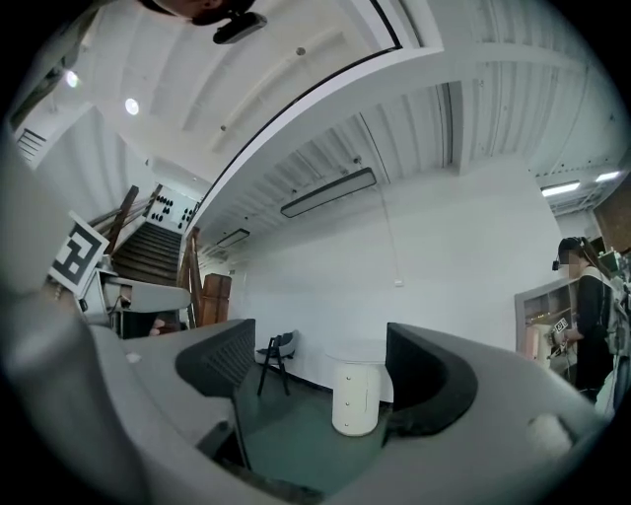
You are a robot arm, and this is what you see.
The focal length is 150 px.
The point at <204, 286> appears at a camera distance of 0.80 m.
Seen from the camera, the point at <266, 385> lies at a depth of 1.44 m.
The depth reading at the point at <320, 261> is 1.96 m.
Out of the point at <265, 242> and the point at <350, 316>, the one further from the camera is the point at <265, 242>.
